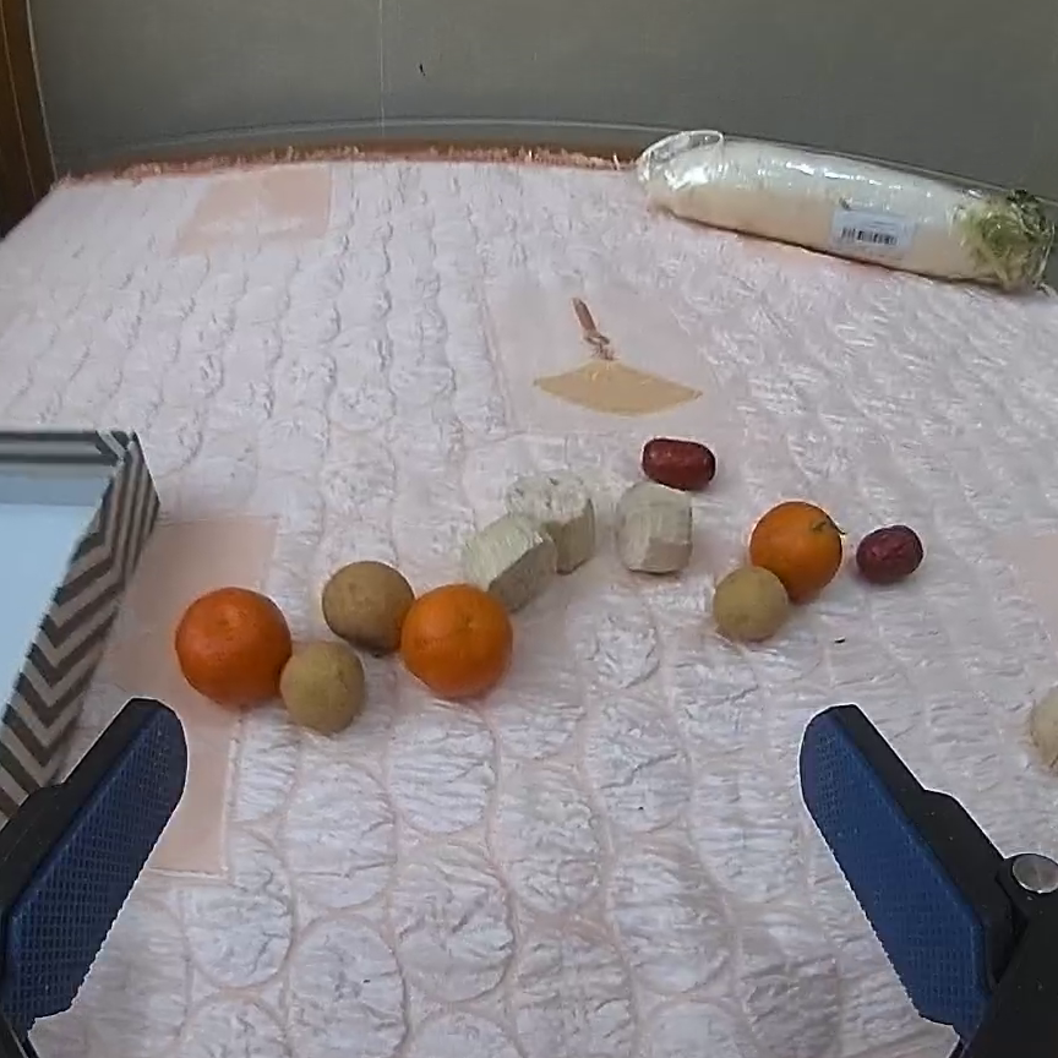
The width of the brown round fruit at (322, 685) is 0.9 inches.
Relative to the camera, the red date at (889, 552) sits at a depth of 9.9 inches.
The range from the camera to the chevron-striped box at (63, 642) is 7.6 inches.
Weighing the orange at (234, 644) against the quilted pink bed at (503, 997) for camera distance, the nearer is the quilted pink bed.
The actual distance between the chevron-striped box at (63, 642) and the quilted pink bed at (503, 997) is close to 6.1 inches.
